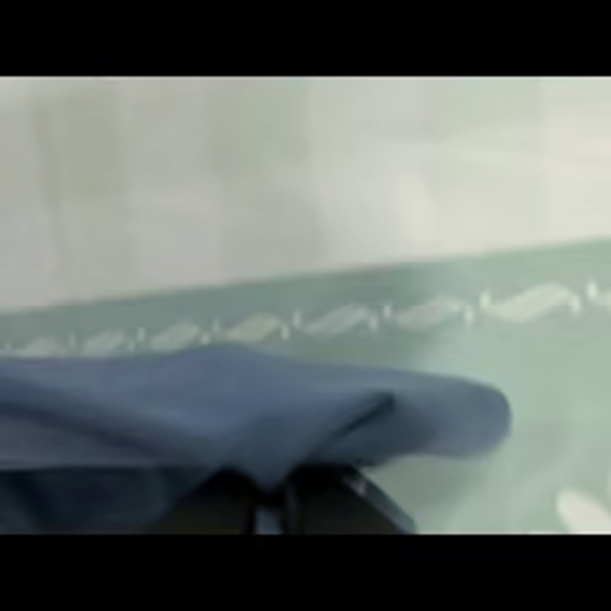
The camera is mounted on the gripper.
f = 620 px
In this picture, how far from the camera is the surface at (582, 415)? -> around 9.3 inches
Checking: how far is the surface at (505, 505) from my camera right now? -> around 9.9 inches
Of the surface at (541, 451) and the surface at (34, 255), which has the smaller depth? -> the surface at (541, 451)
What is the Euclidean distance between the surface at (107, 151) and the surface at (582, 415)? -> around 8.7 inches
